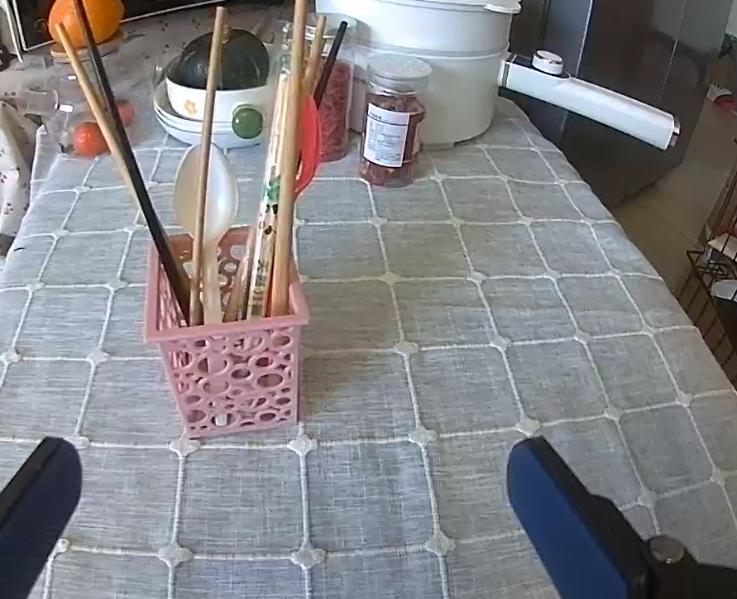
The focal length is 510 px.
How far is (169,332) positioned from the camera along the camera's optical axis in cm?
21.6

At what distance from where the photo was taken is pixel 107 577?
0.214 metres

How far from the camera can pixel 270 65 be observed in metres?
0.510

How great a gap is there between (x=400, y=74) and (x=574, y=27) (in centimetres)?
34.3

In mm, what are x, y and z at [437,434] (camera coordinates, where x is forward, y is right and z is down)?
(305, 44, 83)

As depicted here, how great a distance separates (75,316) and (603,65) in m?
0.733

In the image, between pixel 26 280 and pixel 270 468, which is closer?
pixel 270 468

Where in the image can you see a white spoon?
(216,200)

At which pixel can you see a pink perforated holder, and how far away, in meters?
(232,357), 0.242 meters

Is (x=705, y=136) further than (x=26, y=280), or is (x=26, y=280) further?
(x=705, y=136)

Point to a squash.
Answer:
(244,60)

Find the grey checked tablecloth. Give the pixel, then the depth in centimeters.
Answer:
(398, 564), 24.4 centimeters

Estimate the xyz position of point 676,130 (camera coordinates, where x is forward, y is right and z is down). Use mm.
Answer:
(453, 337, -177)

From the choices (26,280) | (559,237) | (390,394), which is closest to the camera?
(390,394)

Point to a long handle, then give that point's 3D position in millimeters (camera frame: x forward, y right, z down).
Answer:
(597, 99), at (473, 250, -208)

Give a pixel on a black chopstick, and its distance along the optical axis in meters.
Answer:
(123, 144), 0.221 meters

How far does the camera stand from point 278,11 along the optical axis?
0.648 metres

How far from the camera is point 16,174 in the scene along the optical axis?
507 millimetres

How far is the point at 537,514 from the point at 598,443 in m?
0.249

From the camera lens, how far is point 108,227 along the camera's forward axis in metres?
0.408

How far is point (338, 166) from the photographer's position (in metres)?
0.507

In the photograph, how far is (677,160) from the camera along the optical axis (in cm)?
119.7

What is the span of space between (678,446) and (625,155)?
0.793 meters
